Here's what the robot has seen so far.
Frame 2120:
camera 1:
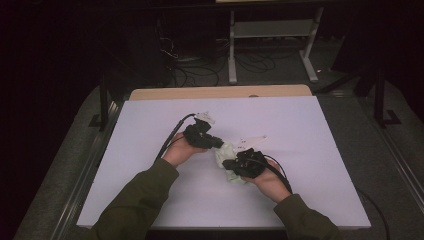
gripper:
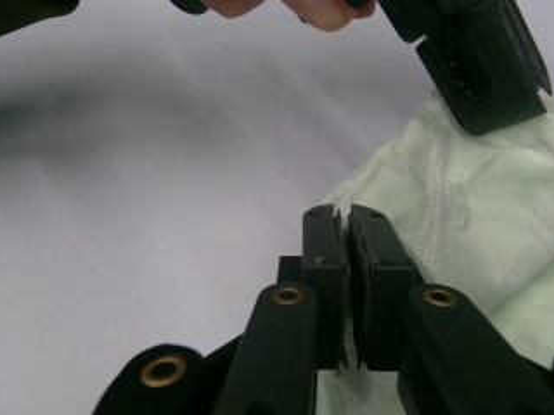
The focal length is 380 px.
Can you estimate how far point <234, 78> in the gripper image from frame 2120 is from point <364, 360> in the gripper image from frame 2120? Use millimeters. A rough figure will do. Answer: ~204mm.
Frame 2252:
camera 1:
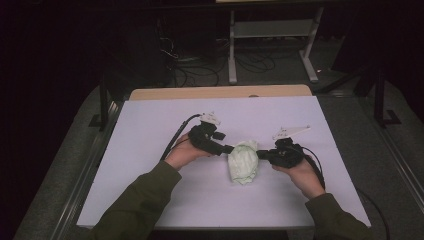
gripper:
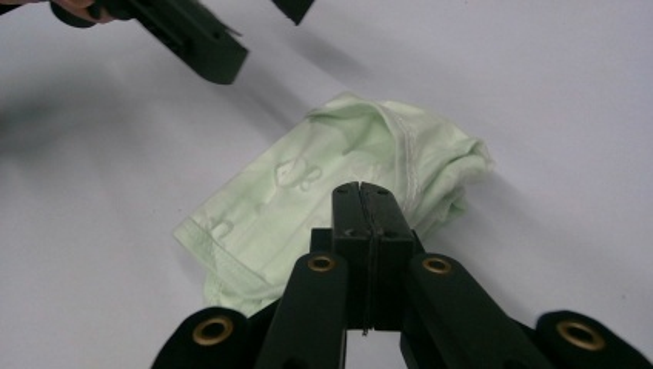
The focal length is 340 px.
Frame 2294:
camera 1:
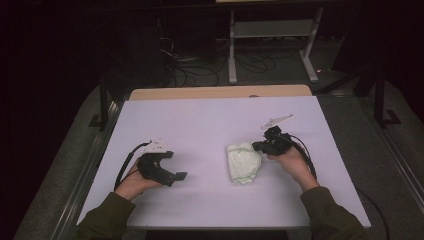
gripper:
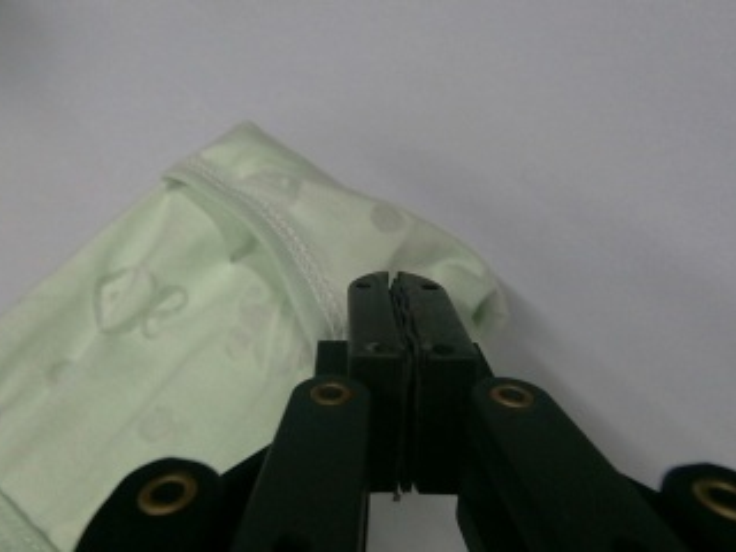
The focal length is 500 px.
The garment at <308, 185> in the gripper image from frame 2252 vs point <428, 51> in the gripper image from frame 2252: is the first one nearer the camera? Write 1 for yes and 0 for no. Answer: 1
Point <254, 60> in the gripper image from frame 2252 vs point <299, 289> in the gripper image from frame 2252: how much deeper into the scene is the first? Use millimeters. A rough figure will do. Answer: ~204mm.
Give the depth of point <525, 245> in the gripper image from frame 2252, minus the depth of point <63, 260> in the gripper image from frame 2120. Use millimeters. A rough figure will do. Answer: -29mm.
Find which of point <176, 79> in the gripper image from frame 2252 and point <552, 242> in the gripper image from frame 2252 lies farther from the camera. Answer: Point <176, 79> in the gripper image from frame 2252.
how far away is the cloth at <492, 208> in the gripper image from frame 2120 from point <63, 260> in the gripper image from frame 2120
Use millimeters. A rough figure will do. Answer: ~184mm.
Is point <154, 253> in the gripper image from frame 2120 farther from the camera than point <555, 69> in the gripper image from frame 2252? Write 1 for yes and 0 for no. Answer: 0
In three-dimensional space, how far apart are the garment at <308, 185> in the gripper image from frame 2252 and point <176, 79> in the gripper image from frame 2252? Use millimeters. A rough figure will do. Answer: ~177mm.
